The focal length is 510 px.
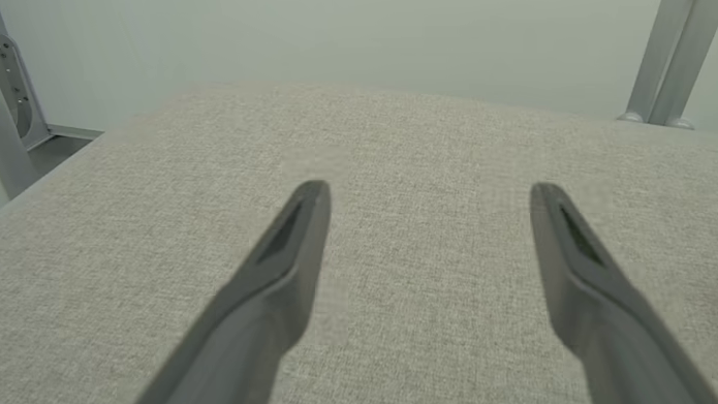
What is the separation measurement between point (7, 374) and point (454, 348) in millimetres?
180

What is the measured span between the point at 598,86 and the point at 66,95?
2.847 ft

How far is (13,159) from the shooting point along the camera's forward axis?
0.72m

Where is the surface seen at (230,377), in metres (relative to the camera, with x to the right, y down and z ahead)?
(-0.017, 0.023, 0.070)

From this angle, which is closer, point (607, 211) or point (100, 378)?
point (100, 378)

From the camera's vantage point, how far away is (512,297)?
22.8cm

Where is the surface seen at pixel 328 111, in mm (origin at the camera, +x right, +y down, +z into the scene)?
(-23, -70, 386)

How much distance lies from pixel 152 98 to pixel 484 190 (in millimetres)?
722

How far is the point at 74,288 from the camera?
25.0cm

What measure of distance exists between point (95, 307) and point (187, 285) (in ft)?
0.13

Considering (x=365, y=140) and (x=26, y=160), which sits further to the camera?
(x=26, y=160)

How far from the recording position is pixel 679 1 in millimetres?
561

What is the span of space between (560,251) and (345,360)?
0.14 m

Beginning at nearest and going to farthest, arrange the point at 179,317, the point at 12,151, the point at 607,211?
the point at 179,317 < the point at 607,211 < the point at 12,151

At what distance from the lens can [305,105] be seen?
15.65 inches

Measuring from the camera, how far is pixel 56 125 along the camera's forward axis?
95.4 centimetres

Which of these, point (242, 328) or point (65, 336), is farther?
point (65, 336)

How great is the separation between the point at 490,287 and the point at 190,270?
144 millimetres

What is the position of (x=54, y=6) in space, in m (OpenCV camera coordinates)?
(-0.469, -0.303, 0.800)

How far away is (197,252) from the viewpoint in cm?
26.4

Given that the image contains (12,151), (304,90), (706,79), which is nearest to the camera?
(304,90)

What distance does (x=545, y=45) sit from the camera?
63.7 centimetres

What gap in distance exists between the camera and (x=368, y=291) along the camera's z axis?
236mm
